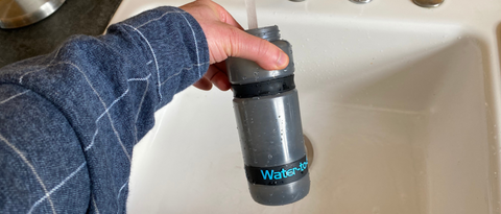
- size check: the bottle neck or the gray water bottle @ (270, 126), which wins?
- The gray water bottle.
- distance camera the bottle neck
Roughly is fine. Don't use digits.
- Twenty-two inches.
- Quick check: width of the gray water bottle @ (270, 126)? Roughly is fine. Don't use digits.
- Three inches.
